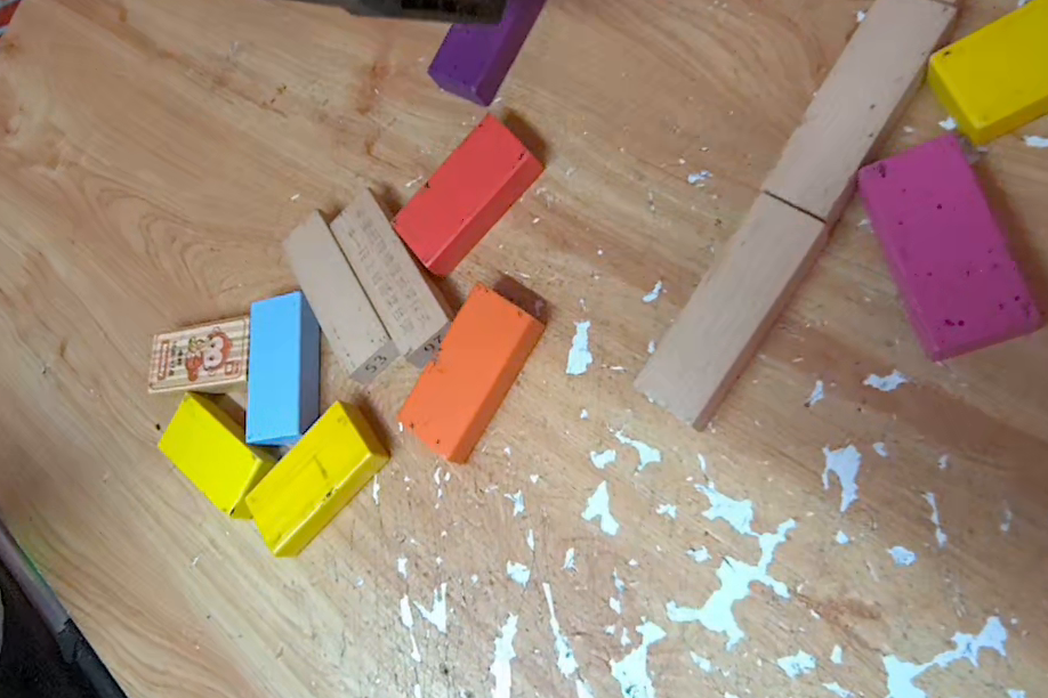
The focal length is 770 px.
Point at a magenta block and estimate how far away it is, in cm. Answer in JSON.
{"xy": [962, 287], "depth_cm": 22.9}
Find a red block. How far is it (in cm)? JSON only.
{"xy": [490, 169], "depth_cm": 30.9}
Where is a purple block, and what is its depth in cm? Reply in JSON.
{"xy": [475, 55], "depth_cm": 32.9}
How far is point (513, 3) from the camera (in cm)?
32.8
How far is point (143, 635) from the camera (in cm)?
35.1
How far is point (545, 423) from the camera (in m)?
0.290
